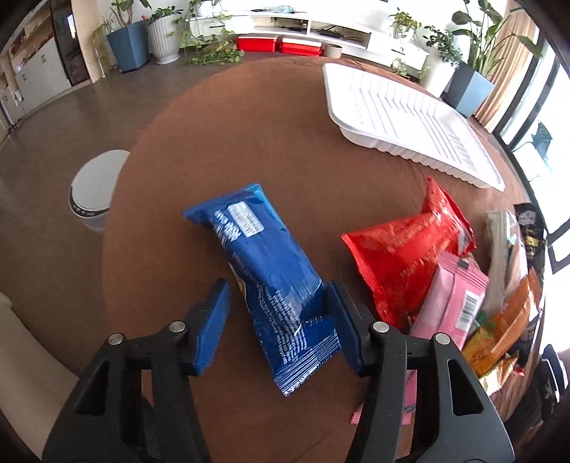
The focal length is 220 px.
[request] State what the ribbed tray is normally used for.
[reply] It is normally used for holding or carrying small items together.
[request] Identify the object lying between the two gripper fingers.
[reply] It is a shiny blue wrapped packet with a white label patch.
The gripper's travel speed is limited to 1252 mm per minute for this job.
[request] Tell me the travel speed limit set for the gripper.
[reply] The travel speed limit is 1252 mm per minute.
[request] Compare the depth of the white tray at 410,118 and the spot at 134,105. Which is farther? Use a full sentence.
[reply] From the camera's viewpoint, the farther of the white tray at 410,118 and the spot at 134,105 is the spot at 134,105.
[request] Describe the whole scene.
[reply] A brown tabletop holds several shiny wrapped packets and a white ribbed tray, with black gripper fingers reaching in from the bottom. Behind the table are potted plants, a white shelf unit and a dark floor.
[request] From where this photo was taken, how far away is the blue packet at 264,271? Report lengths in m. Round it. Use a full sentence.
[reply] From the viewpoint of this photo, the blue packet at 264,271 is 0.10 meters away.
[request] How far from the pink packet at 452,303 is the spot at 342,400? Report lengths in m. Round it. Use a full sentence.
[reply] Between the spot at 342,400 and the pink packet at 452,303, the distance is 0.10 meters.
[request] Give me the range from the camera to the pink packet at 452,303. Report lengths in m. Round it. Use a full sentence.
[reply] The distance from the camera to the pink packet at 452,303 is 0.09 meters.
